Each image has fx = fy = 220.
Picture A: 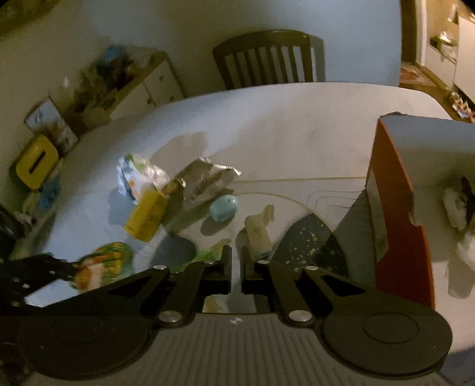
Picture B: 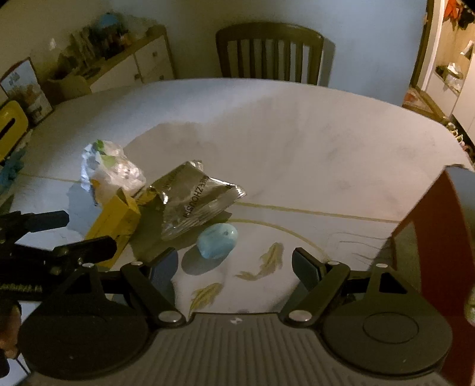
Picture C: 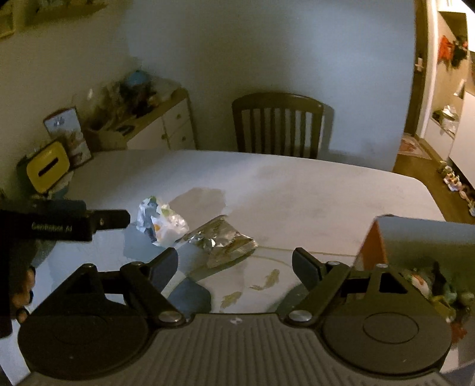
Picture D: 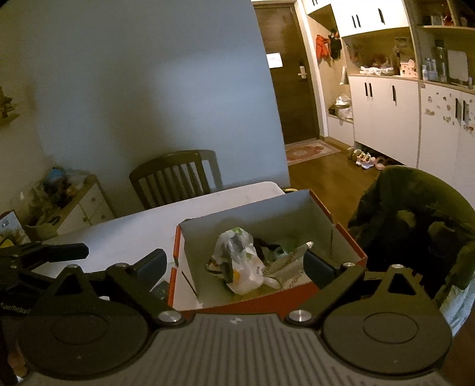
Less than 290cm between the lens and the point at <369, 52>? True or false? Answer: True.
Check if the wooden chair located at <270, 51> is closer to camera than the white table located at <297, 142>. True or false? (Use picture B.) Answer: False.
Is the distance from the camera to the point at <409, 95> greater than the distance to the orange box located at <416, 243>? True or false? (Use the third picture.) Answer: True.
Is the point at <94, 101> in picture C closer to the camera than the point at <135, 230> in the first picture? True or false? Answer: False.
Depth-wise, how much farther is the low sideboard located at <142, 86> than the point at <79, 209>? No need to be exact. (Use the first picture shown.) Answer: 42cm.
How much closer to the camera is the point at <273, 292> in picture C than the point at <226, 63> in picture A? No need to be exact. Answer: 61cm.
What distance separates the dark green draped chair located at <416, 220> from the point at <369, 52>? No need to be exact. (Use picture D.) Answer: 220cm.
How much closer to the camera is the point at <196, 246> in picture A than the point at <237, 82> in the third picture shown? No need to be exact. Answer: 77cm.
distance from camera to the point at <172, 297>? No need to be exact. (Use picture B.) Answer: 18cm.
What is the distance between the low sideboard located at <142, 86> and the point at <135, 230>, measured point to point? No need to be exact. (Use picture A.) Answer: 80cm.
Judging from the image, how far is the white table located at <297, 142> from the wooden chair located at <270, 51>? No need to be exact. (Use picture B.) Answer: 76cm.
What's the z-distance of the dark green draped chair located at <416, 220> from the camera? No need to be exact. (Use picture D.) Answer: 47cm.
